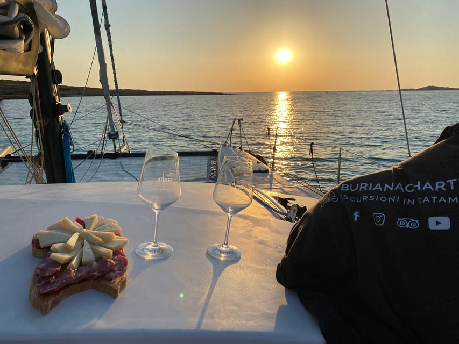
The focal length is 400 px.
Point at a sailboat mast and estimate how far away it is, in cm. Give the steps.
Position in the image: (50, 114)
Opposite edges: (44, 30), (57, 181)
Apparent size = sqrt((57 - 44)^2 + (181 - 30)^2) = 152 px
Physical size ≈ 72.7 cm
Distance = focal length * physical size / apparent size = 400 * 72.7 / 152 = 191.3 cm
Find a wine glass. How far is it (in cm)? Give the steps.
Position in the image: (158, 196)
Opposite edges: (153, 258), (161, 154)
Apparent size = sqrt((161 - 153)^2 + (258 - 154)^2) = 104 px
Physical size ≈ 22.0 cm
Distance = focal length * physical size / apparent size = 400 * 22.0 / 104 = 84.6 cm
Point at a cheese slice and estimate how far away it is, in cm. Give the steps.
Position in the image: (51, 237)
Opposite edges: (38, 238), (71, 235)
Apparent size = sqrt((71 - 38)^2 + (238 - 235)^2) = 33 px
Physical size ≈ 6.6 cm
Distance = focal length * physical size / apparent size = 400 * 6.6 / 33 = 80.0 cm
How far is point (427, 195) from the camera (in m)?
0.692
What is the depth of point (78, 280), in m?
0.738
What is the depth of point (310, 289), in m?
0.770
